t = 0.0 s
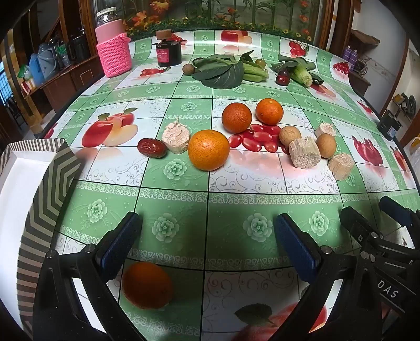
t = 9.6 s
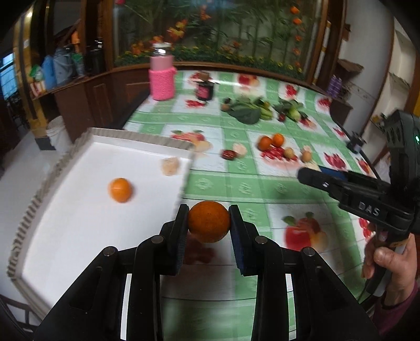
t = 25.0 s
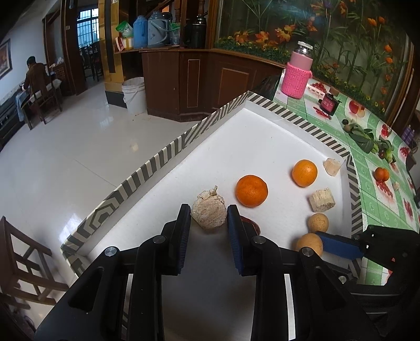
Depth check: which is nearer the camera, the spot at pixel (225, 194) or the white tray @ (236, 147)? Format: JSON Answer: {"answer": "spot at pixel (225, 194)"}
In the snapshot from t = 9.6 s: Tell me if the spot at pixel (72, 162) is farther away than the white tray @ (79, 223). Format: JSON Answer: {"answer": true}
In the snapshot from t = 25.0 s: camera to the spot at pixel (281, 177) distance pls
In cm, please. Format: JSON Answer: {"answer_cm": 18.5}
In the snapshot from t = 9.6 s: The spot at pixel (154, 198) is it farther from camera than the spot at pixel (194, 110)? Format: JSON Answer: {"answer": false}
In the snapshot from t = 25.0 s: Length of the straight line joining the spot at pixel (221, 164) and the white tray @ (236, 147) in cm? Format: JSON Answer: {"answer_cm": 4.0}
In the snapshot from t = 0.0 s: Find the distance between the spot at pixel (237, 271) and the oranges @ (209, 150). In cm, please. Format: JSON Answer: {"answer_cm": 8.9}
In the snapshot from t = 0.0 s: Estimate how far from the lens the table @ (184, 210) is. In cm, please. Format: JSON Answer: {"answer_cm": 11.9}
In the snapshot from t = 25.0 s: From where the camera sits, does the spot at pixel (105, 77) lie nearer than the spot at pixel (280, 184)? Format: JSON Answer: {"answer": false}
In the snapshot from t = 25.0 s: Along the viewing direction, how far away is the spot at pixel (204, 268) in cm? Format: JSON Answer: {"answer_cm": 11.2}
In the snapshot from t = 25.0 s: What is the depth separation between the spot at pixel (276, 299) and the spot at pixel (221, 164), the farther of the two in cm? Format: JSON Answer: {"answer_cm": 14.1}
